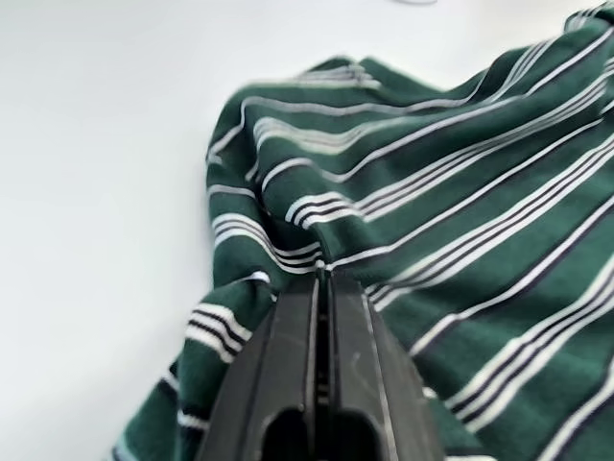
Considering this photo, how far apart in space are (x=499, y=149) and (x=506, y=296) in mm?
78

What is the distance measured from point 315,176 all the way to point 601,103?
0.534ft

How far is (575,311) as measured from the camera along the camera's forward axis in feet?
0.33

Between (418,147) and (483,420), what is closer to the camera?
(483,420)

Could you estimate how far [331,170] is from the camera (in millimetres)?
124

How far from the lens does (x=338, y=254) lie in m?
0.10

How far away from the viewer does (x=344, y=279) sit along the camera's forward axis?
0.260ft

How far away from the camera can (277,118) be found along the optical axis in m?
0.13

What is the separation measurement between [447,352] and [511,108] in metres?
0.12

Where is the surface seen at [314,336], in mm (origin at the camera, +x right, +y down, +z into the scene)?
(0, 19, 64)

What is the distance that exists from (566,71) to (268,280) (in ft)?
0.61

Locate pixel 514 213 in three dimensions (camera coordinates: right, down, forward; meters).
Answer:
(0.086, -0.015, 0.123)

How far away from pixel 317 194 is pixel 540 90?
0.13 metres

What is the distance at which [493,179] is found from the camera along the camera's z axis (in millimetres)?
133

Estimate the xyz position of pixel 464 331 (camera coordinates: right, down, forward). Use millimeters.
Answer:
(49, 27, 94)

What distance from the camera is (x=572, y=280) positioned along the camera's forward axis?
0.349 feet

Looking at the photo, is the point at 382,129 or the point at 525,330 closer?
the point at 525,330

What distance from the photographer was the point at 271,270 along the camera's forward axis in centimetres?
9.4

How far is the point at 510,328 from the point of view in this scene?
0.10 meters

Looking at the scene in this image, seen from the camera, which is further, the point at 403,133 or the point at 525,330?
the point at 403,133

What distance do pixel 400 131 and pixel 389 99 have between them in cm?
2.7
